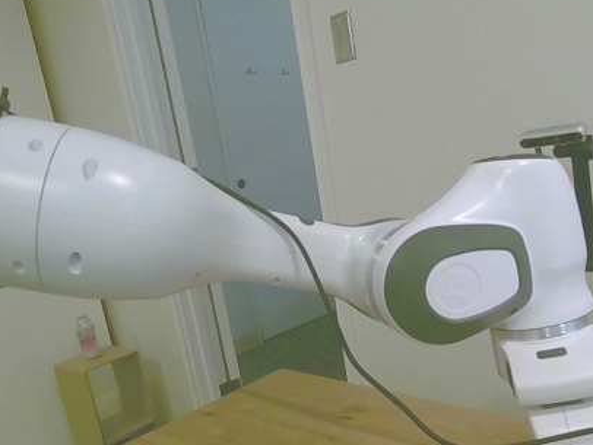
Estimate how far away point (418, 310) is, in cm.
39.9
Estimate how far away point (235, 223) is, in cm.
44.7
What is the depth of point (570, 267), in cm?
43.2
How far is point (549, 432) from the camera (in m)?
0.40
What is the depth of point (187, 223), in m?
0.37
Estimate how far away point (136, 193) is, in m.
0.34
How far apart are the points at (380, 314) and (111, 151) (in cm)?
21.5
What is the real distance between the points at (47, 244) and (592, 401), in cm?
36.4
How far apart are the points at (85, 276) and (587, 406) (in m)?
0.34
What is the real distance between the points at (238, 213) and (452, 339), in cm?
19.2
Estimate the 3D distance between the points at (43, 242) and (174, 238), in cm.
7.4
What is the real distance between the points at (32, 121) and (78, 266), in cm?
9.3
